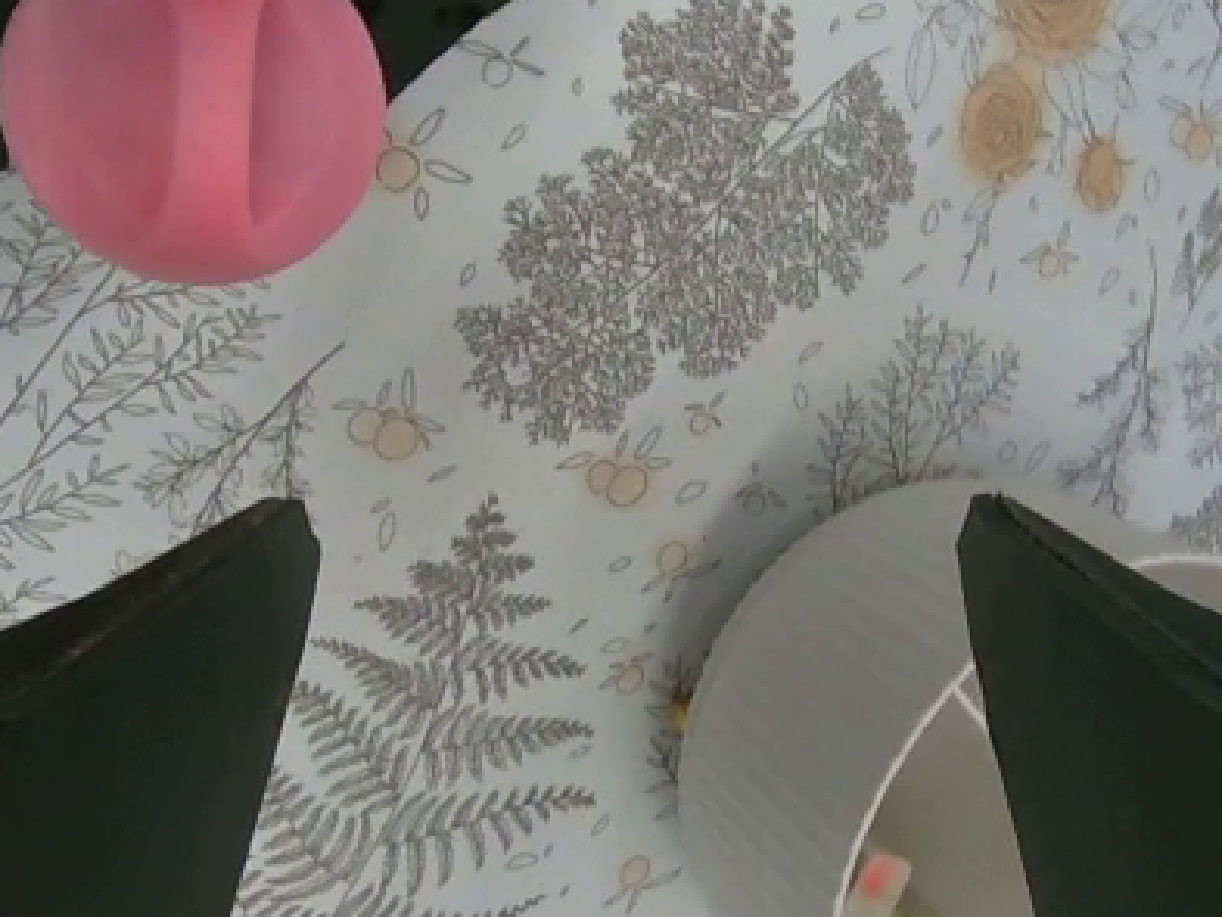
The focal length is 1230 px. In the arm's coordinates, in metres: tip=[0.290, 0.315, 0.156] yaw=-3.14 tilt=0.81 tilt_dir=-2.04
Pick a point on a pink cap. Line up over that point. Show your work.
Pink cap: pixel (191, 69)
Spot straight below the gripper: (371, 359)
Error right in the image ~ -0.048 m
Error up in the image ~ 0.053 m
Image right, in the arm's axes = (cos(yaw), sin(yaw)) = (cos(-3.14), sin(-3.14)) = (-1.000, -0.002)
Image up, in the arm's axes = (-sin(yaw), cos(yaw)) = (0.002, -1.000)
Move = error right * image right + error up * image up = -0.048 * (-1.000, -0.002) + 0.053 * (0.002, -1.000) = (0.048, -0.053) m
Goal = tip + move = (0.290, 0.315) + (0.048, -0.053) = (0.338, 0.262) m
Length of the move = sqrt(0.048**2 + (-0.053)**2) = 0.072 m
Lined up before moving (within 0.02 m)? 0.072 >= 0.02, so no
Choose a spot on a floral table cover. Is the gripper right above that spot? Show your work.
Floral table cover: pixel (1089, 76)
Spot straight below the gripper: (371, 359)
Error right in the image ~ 0.201 m
Error up in the image ~ 0.069 m
Image right, in the arm's axes = (cos(yaw), sin(yaw)) = (cos(-3.14), sin(-3.14)) = (-1.000, -0.002)
Image up, in the arm's axes = (-sin(yaw), cos(yaw)) = (0.002, -1.000)
Move = error right * image right + error up * image up = 0.201 * (-1.000, -0.002) + 0.069 * (0.002, -1.000) = (-0.201, -0.069) m
Goal = tip + move = (0.290, 0.315) + (-0.201, -0.069) = (0.089, 0.246) m
Length of the move = sqrt((-0.201)**2 + (-0.069)**2) = 0.213 m
Lined up (within 0.02 m)? 0.213 >= 0.02, so no
